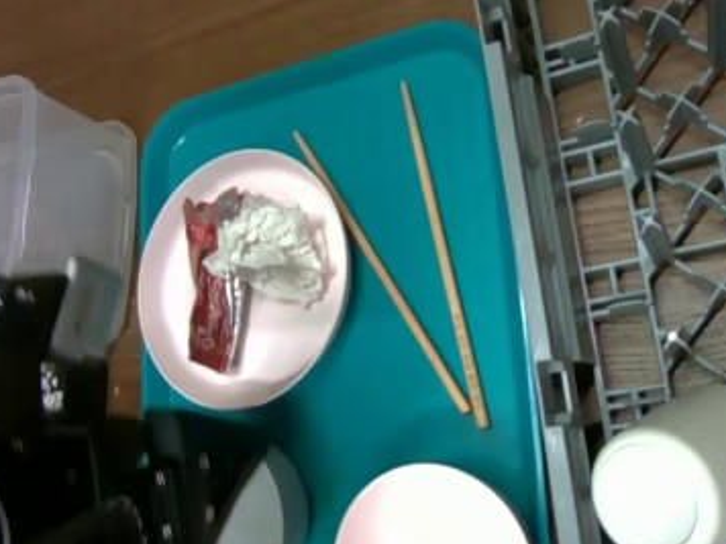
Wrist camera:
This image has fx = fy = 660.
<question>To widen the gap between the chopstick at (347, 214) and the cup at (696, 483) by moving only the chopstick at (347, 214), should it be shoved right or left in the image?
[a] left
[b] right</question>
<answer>a</answer>
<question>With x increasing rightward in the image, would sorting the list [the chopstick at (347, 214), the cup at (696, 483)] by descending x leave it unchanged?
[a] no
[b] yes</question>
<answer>a</answer>
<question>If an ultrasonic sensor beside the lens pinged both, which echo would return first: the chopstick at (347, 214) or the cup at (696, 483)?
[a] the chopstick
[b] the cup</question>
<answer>b</answer>
